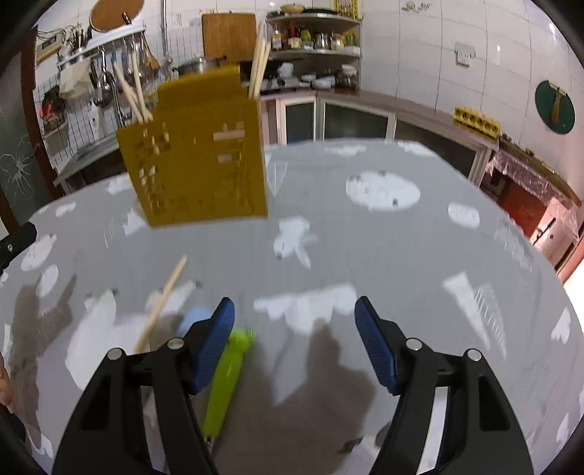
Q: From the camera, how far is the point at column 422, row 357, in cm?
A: Depth: 6.4 cm.
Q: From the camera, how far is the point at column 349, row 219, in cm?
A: Depth: 24.0 cm.
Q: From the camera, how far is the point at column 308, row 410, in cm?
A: Depth: 11.0 cm.
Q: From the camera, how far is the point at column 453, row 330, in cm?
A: Depth: 13.9 cm.
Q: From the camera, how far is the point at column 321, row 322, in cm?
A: Depth: 15.6 cm.
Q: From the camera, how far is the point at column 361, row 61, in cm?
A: Depth: 133.2 cm.
